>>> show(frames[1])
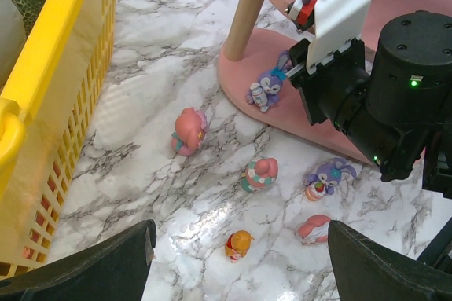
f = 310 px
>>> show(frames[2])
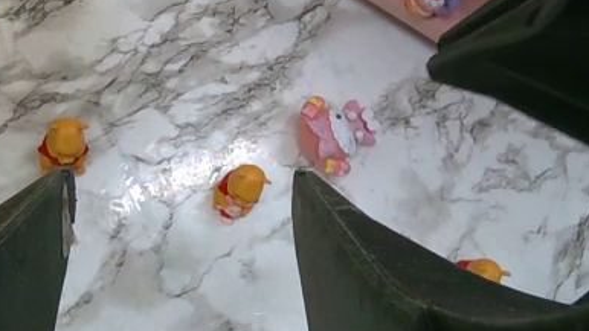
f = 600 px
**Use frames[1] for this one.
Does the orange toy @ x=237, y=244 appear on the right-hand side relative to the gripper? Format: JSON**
{"result": false}

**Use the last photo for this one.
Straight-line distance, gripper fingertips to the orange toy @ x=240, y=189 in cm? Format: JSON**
{"result_cm": 24.4}

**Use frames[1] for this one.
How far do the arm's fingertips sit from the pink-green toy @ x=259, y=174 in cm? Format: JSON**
{"result_cm": 24.4}

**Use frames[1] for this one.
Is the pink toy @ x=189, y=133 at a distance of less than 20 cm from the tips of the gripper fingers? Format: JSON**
{"result": false}

